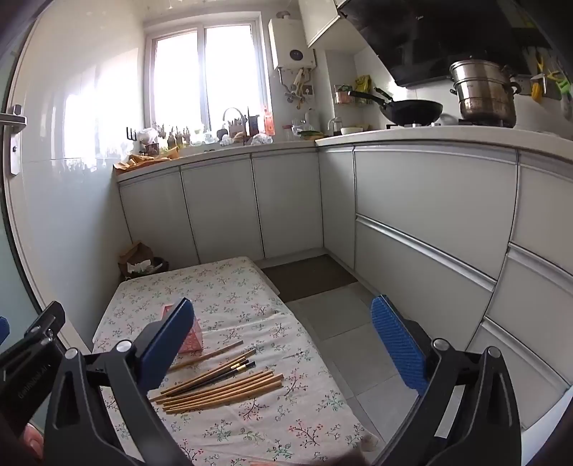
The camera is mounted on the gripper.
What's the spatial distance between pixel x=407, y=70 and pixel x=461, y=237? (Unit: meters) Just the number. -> 1.018
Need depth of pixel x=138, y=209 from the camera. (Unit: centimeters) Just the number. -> 104.5
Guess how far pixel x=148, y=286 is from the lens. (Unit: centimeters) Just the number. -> 70.8
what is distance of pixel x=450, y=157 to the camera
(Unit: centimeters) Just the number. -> 43.8
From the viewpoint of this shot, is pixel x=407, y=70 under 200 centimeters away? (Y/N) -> Y
